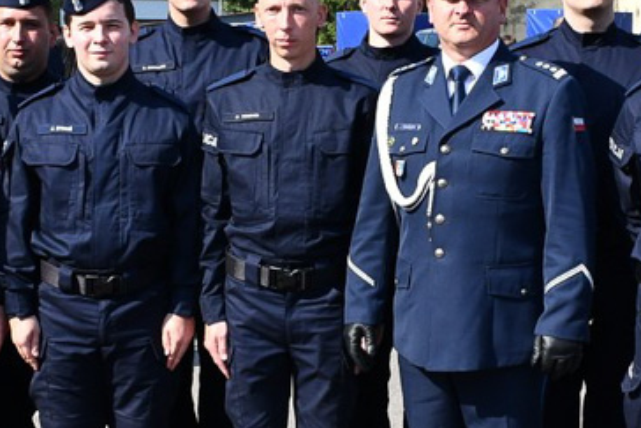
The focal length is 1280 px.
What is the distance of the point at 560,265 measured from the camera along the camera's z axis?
12.9 feet

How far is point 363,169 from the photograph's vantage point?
14.9 ft

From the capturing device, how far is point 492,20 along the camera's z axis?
4.23m

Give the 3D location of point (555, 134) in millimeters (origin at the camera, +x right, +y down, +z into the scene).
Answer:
(734, -247, 3990)

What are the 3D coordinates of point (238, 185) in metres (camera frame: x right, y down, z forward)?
(-0.29, -0.10, 4.48)

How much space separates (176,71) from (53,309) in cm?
158

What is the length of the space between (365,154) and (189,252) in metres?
0.71

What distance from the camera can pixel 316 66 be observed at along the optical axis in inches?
180

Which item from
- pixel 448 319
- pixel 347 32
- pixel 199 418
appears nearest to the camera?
pixel 448 319

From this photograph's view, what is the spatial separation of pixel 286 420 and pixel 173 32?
6.68 ft

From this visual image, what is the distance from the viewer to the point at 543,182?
158 inches

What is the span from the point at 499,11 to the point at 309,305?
1186 mm

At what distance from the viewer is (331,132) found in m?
4.43

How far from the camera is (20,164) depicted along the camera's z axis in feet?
14.6

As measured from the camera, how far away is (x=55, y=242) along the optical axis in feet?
14.4

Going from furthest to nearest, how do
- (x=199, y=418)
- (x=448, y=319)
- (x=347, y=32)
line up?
(x=347, y=32) → (x=199, y=418) → (x=448, y=319)

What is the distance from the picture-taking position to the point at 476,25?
13.5ft

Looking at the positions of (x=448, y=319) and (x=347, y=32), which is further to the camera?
(x=347, y=32)

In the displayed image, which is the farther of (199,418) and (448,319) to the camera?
(199,418)

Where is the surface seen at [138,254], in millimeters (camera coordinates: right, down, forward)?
(-623, 138, 4371)

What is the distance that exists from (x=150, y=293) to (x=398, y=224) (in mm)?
901

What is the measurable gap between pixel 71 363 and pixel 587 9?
221 centimetres
